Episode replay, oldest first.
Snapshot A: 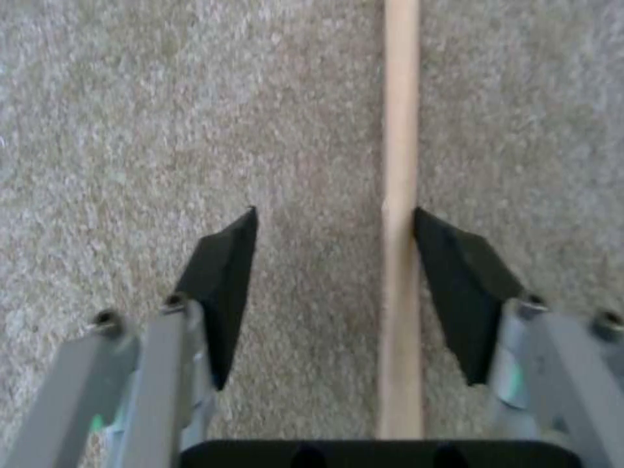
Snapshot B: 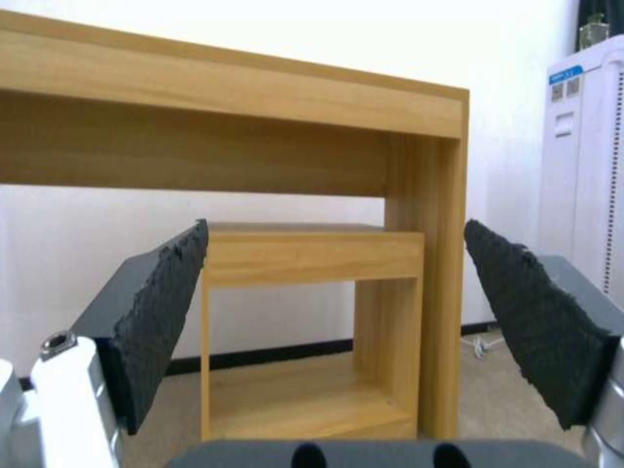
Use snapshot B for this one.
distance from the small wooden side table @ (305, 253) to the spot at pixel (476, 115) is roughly 1.236 meters
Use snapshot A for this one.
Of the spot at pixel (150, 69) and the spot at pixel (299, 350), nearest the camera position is the spot at pixel (299, 350).
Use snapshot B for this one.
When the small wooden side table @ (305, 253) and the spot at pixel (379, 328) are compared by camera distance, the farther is the spot at pixel (379, 328).
